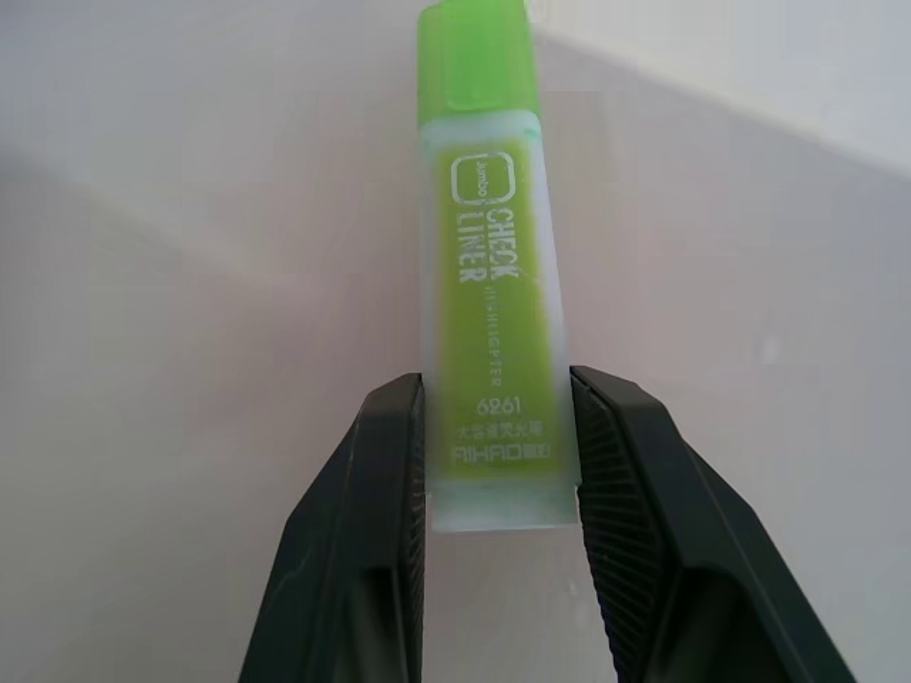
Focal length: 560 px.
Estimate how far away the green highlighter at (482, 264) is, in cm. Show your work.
Physical size ~ 2.2 cm
Opposite edges: (426, 266), (556, 262)
Apparent size = sqrt((556 - 426)**2 + (266 - 262)**2) = 130 px
Distance = focal length * physical size / apparent size = 560 * 2.2 / 130 = 9.5 cm
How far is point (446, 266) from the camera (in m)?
0.09
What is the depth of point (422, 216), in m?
0.10
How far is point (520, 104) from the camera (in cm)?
10.1
